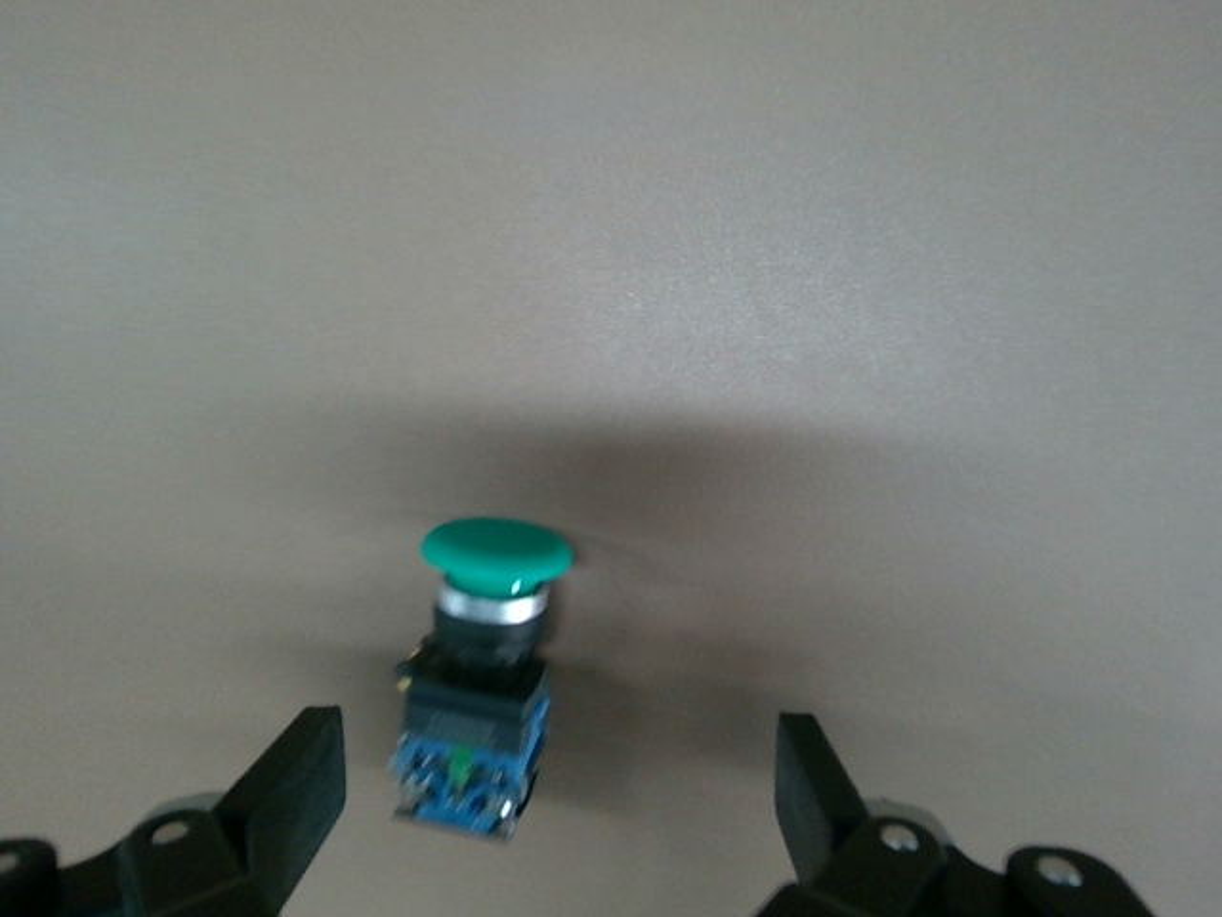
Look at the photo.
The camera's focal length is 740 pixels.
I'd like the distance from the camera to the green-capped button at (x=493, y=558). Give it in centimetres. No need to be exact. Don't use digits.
Nineteen centimetres
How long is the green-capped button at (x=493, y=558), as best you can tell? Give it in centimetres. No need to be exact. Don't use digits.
Four centimetres
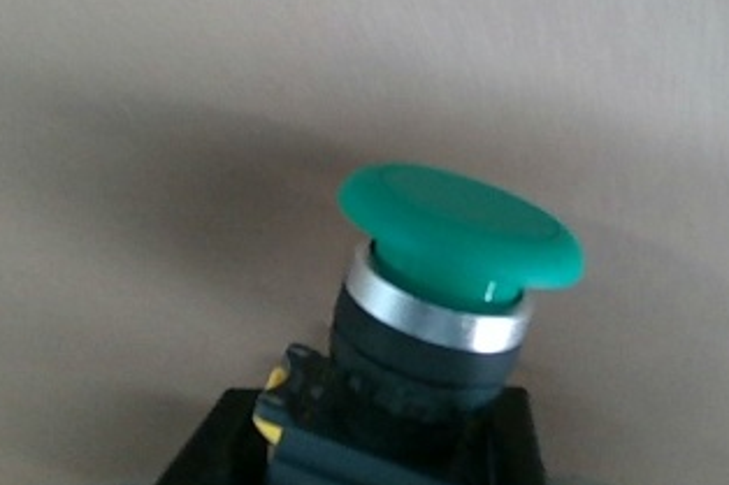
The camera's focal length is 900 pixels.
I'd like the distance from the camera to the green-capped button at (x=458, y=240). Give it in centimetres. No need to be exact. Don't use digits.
Fourteen centimetres
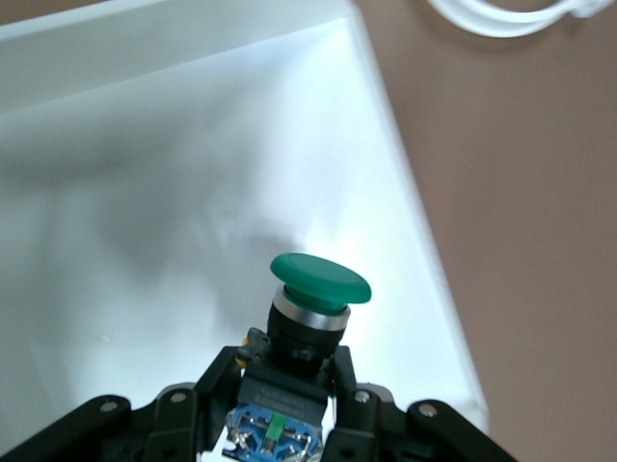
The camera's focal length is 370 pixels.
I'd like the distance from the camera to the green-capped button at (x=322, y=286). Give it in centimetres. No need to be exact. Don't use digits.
Fourteen centimetres
